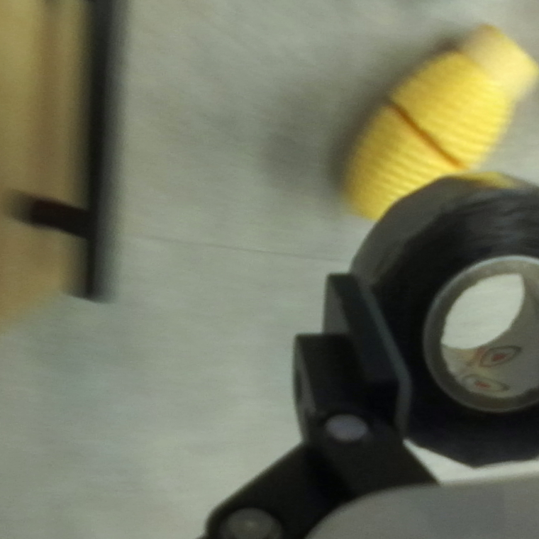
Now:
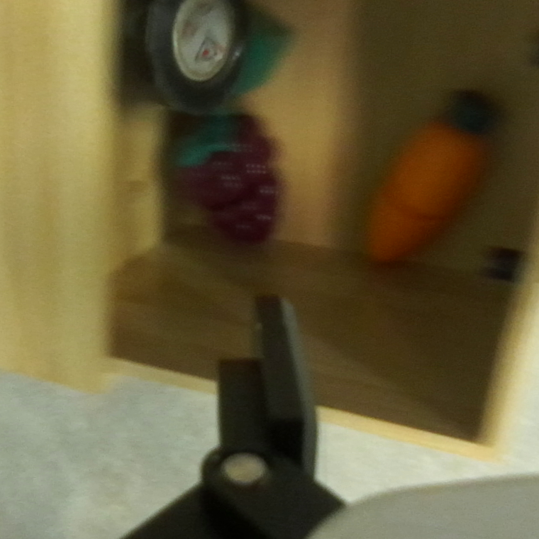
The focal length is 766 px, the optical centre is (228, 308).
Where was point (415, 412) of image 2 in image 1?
out of view
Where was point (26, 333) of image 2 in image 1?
out of view
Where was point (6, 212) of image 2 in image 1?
out of view
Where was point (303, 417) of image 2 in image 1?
on the gripper
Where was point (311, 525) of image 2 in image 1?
on the gripper
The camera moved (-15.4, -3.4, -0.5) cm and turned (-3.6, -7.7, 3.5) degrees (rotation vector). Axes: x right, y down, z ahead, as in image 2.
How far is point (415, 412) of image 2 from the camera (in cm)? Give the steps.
In image 1: out of view, so can't triangulate
Depth by eye: about 25.2 cm
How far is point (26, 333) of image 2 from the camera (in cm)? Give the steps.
In image 1: out of view, so can't triangulate
Depth by eye: about 27.8 cm
